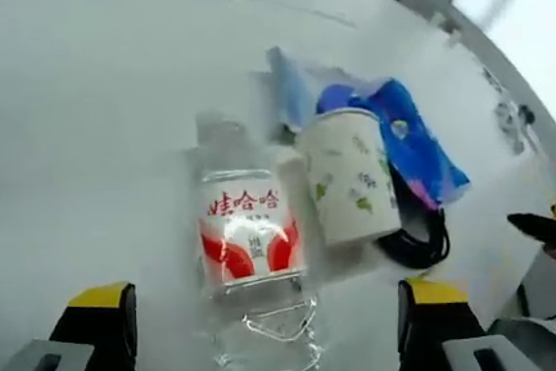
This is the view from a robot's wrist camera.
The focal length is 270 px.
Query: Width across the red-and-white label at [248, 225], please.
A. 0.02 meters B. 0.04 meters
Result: B. 0.04 meters
